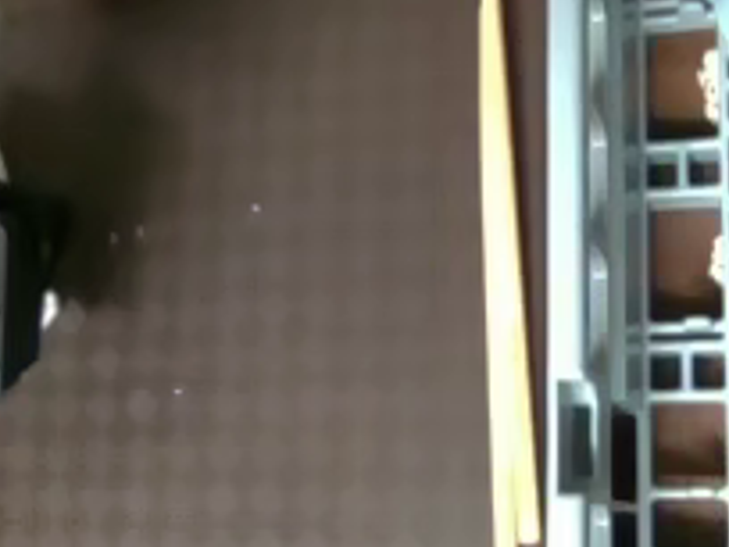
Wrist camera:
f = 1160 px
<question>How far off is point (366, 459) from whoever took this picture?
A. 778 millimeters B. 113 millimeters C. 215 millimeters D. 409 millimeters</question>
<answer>D. 409 millimeters</answer>
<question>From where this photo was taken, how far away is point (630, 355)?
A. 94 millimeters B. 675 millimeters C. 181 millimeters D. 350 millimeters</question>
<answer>D. 350 millimeters</answer>
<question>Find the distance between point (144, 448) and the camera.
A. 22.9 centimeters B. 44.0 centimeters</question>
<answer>B. 44.0 centimeters</answer>
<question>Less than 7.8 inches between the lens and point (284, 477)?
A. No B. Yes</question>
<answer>A. No</answer>
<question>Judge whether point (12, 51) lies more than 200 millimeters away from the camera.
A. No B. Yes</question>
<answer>B. Yes</answer>
